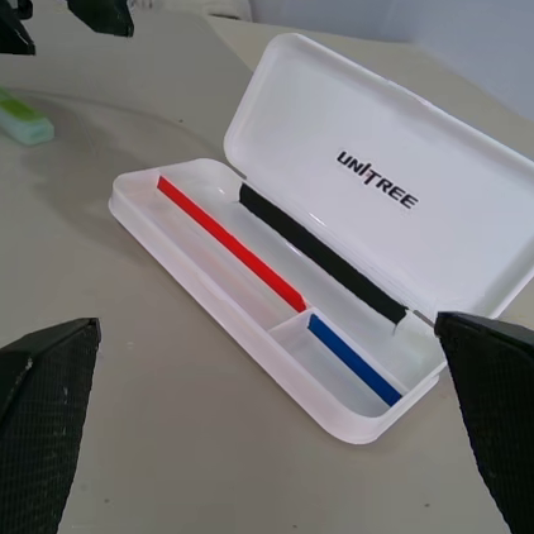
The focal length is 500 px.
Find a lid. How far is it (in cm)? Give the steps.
Pixel: (444, 215)
Endpoints: (350, 261), (437, 109)
Apparent size = sqrt((437 - 350)^2 + (261 - 109)^2) = 175 px
Actual size ≈ 9.4 cm
Depth = focal length * actual size / apparent size = 500 * 9.4 / 175 = 26.9 cm
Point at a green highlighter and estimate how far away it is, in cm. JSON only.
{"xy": [20, 120], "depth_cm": 33.9}
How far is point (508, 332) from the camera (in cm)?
8.1
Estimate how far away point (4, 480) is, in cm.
6.2
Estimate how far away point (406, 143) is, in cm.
27.4
